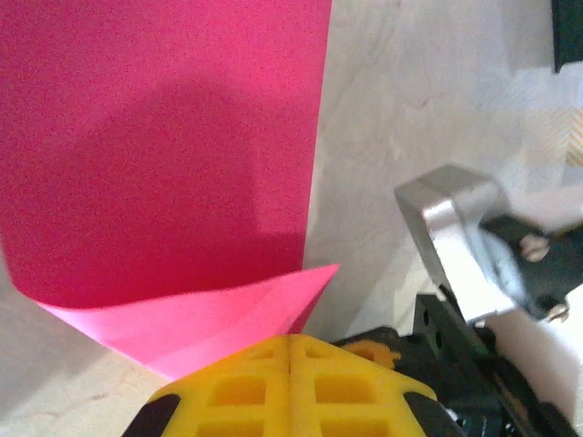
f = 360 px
Q: What's the camera depth reading for the spot at pixel (331, 38)? Give it in centimeters. Leave out the unit.
A: 13.9
Q: What's the camera depth reading for the spot at pixel (506, 264)? Give it in centimeters. Leave out the unit.
A: 9.3
Q: What's the camera depth reading for the spot at pixel (161, 225)? Give it in centimeters. Leave out the unit.
A: 10.3
